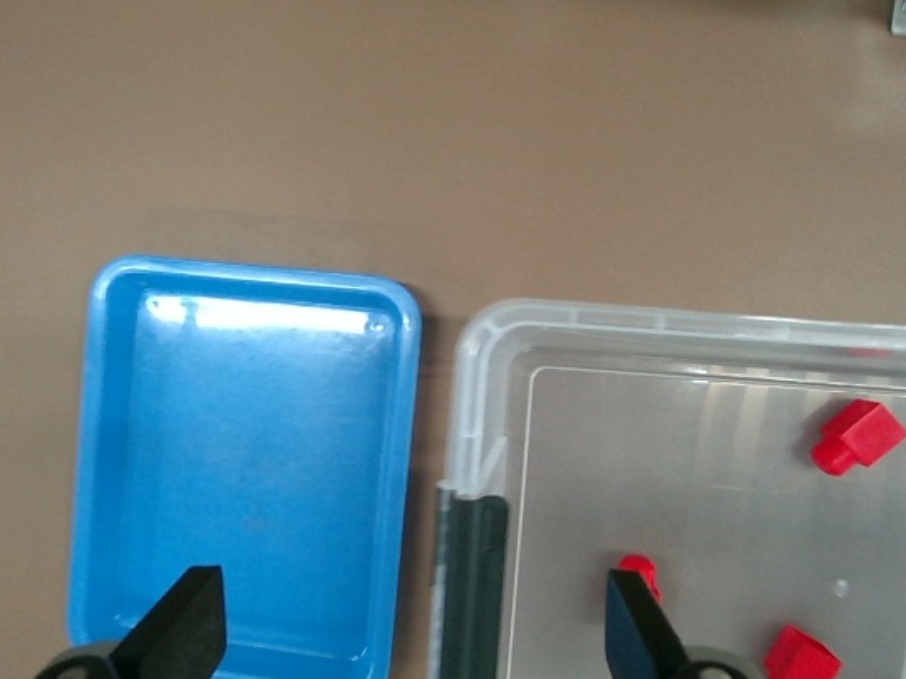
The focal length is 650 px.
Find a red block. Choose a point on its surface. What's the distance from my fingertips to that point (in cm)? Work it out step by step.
Where the fingertips would meet: pixel (415, 606), depth ≈ 16.4 cm
Red block: pixel (864, 430), depth ≈ 45.1 cm
Ahead = object depth − fingertip depth = 45.1 − 16.4 = 28.7 cm
Right of the fingertips ≈ 29.7 cm
Down from the fingertips ≈ -1.4 cm
Distance = √(ahead² + right² + down²) = √(28.7² + 29.7² + (-1.4)²) = 41.3 cm
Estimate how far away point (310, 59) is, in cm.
51.2
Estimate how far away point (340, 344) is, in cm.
51.5
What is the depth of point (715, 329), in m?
0.31
